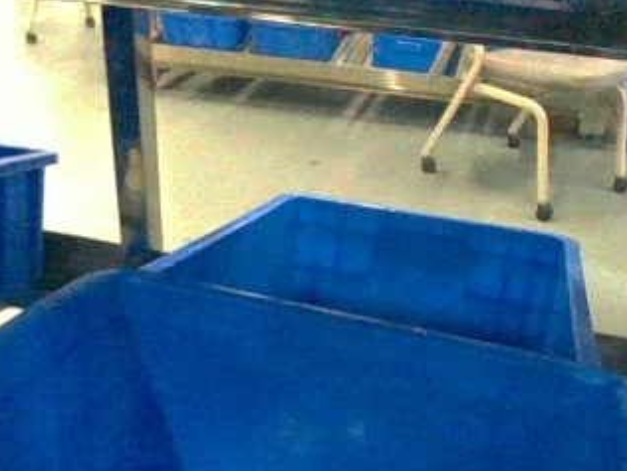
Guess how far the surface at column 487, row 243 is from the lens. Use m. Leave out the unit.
0.893
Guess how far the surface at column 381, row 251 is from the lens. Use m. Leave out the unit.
0.912
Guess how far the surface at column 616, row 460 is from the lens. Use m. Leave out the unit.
0.363
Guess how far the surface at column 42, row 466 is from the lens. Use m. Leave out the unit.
0.441
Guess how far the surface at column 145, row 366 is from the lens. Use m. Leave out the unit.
0.509
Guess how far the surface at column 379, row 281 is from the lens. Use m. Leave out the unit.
0.913
